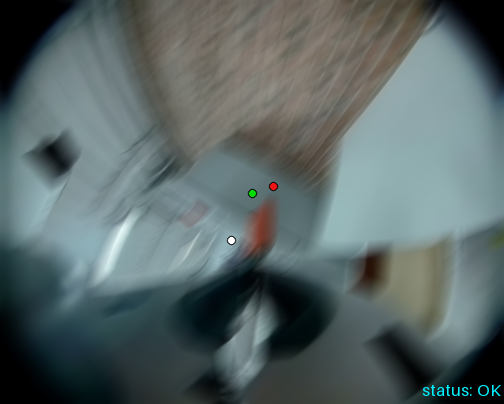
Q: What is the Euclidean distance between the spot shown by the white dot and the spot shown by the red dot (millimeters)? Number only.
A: 720
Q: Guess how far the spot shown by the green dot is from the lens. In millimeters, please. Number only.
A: 789
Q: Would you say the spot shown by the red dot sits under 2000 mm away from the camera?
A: Yep
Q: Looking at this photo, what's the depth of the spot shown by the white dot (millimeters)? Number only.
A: 1203
